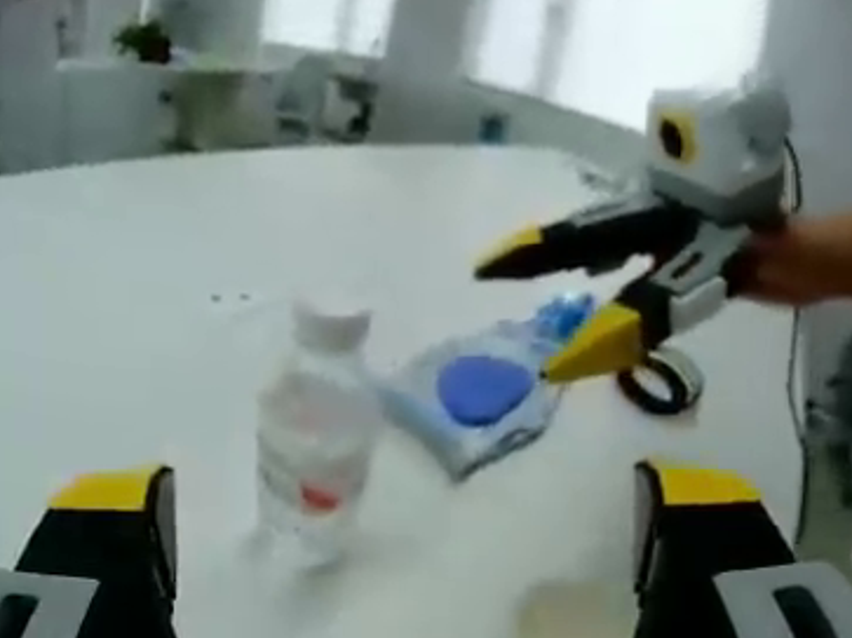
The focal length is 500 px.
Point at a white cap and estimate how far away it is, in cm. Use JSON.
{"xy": [329, 327], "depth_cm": 20.3}
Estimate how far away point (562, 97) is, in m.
2.549
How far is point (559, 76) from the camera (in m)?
2.528
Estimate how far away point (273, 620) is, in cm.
22.0
